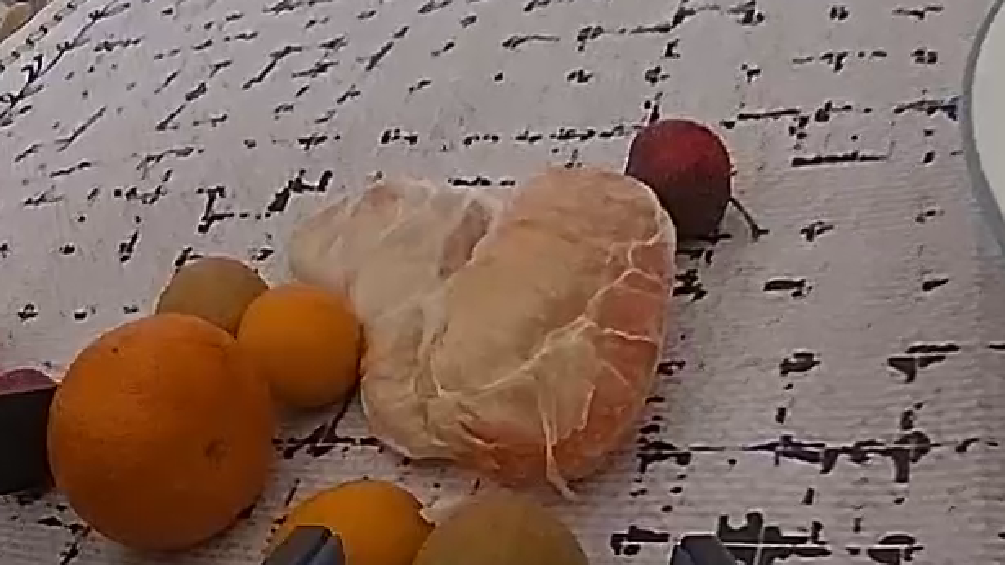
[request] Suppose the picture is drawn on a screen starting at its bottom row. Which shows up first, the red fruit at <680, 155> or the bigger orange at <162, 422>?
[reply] The bigger orange
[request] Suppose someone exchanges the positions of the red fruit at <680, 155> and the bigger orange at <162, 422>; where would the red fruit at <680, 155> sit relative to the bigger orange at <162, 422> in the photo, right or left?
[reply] Left
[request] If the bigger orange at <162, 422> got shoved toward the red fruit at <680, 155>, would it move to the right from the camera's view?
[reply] Yes
